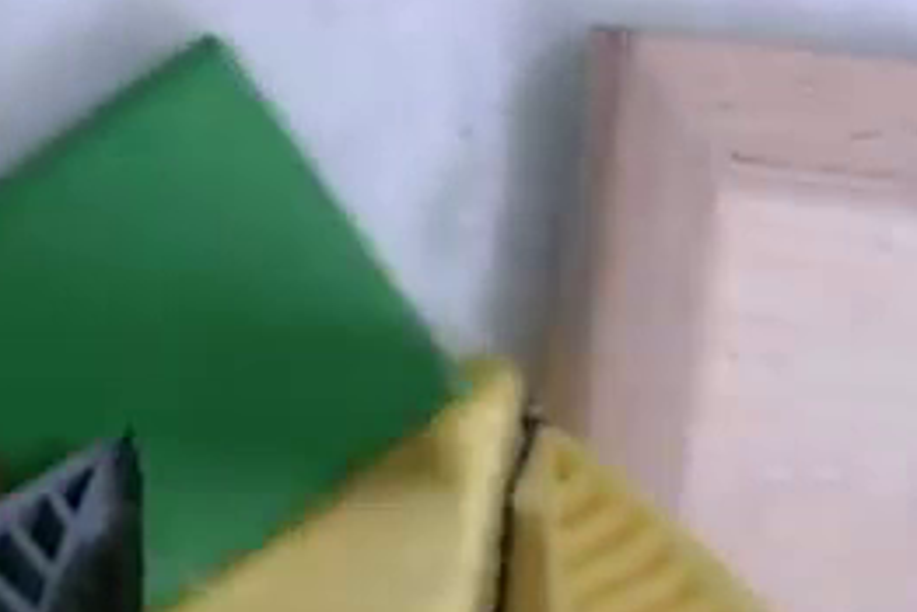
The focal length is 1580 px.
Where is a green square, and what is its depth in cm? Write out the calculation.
Pixel: (169, 299)
Edges: (33, 154), (293, 523)
Apparent span = sqrt((293 - 33)^2 + (523 - 154)^2) = 451 px
Actual span ≈ 3.7 cm
Distance from the camera = focal length * actual span / apparent span = 1580 * 3.7 / 451 = 13.0 cm
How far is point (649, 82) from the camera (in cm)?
12.7
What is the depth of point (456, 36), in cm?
13.4
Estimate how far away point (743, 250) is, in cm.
13.7
